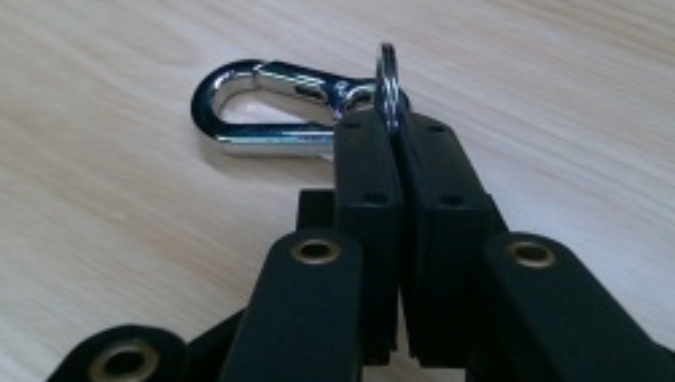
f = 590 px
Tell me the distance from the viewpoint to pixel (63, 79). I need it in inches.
5.4 in
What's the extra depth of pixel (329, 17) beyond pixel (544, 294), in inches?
3.1 in
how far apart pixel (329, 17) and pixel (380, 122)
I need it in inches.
2.2 in
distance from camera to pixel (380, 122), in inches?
3.9 in
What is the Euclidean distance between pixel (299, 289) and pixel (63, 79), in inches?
4.0 in
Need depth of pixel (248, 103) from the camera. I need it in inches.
5.3 in
